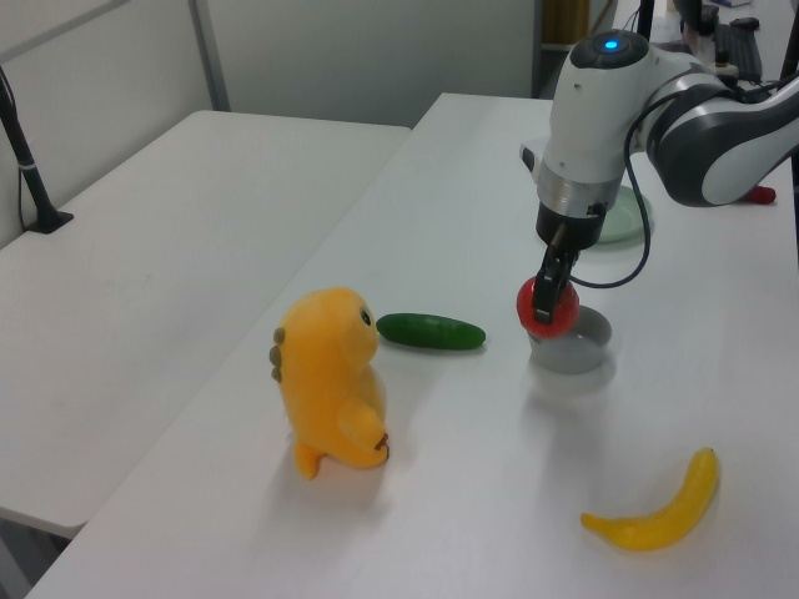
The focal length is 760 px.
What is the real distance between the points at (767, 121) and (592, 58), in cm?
16.6
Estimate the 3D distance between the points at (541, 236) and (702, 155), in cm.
22.2
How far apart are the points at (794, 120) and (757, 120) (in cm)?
3.5
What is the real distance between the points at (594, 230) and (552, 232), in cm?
4.6
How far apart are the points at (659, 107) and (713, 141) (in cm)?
7.6
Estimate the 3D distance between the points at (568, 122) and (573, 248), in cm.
16.4
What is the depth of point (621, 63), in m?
0.700
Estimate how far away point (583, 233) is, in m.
0.841
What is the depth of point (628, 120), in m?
0.736
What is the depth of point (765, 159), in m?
0.695
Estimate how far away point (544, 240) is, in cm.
86.7
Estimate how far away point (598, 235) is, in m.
0.863
